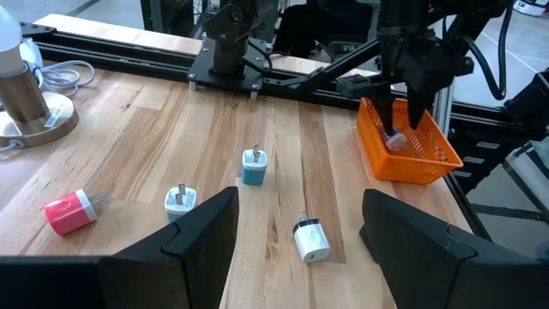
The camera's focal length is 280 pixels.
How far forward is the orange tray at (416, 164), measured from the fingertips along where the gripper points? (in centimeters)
Moving straight along its axis, the tool tip reaches the level of the orange tray at (416, 164) after 24.6 cm.

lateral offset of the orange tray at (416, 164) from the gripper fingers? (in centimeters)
Lining my fingers up with the orange tray at (416, 164) takes a sideways move of 17.4 cm right.

